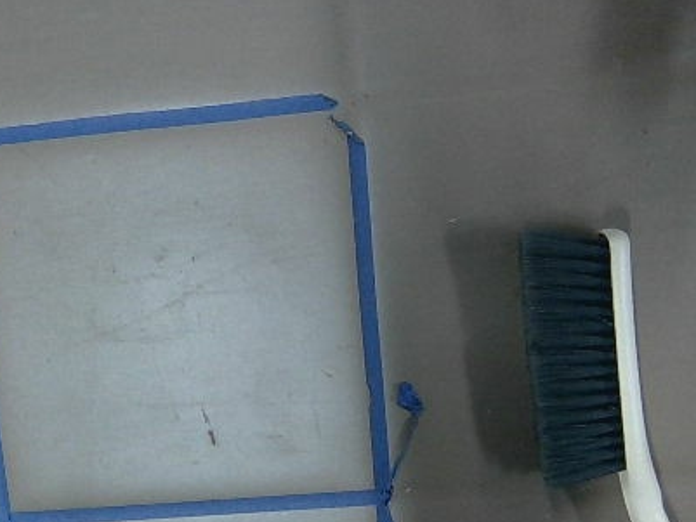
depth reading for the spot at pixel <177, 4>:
18 inches
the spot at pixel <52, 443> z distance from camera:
19 inches
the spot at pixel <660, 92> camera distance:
18 inches
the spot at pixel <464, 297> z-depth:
19 inches
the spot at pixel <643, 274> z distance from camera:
19 inches
